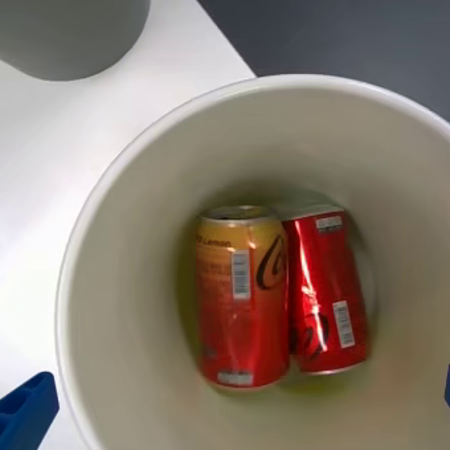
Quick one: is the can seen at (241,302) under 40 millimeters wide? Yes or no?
No

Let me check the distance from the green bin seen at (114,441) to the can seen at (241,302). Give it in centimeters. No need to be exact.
It comes to 13 centimeters.

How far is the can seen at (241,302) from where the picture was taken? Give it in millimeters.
Close to 336 millimeters.

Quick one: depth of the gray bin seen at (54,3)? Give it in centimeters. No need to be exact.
I'd say 32 centimeters.

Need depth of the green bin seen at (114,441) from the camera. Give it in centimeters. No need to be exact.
Estimated at 23 centimeters.

